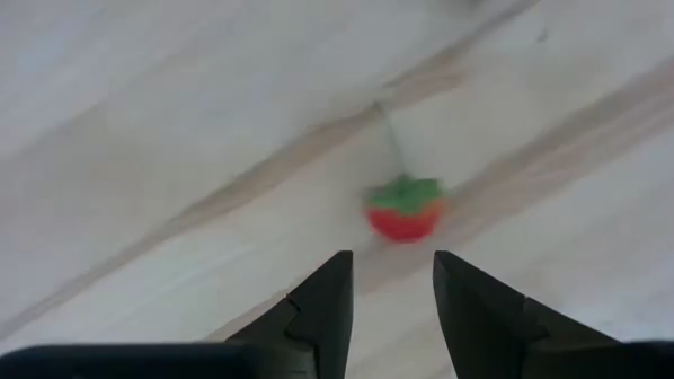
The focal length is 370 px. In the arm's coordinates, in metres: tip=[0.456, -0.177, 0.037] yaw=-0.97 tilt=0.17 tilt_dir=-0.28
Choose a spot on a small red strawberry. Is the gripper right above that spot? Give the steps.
Small red strawberry: pixel (402, 211)
Spot straight below the gripper: (378, 235)
Error right in the image ~ 0.008 m
Error up in the image ~ 0.010 m
Image right, in the arm's axes = (cos(yaw), sin(yaw)) = (cos(-0.97), sin(-0.97)) = (0.565, -0.825)
Image up, in the arm's axes = (-sin(yaw), cos(yaw)) = (0.825, 0.565)
Move = error right * image right + error up * image up = 0.008 * (0.565, -0.825) + 0.010 * (0.825, 0.565) = (0.013, -0.001) m
Goal = tip + move = (0.456, -0.177) + (0.013, -0.001) = (0.469, -0.178) m
Distance to move = sqrt(0.013**2 + (-0.001)**2) = 0.013 m
Lined up (within 0.02 m)? 0.013 < 0.02, so yes
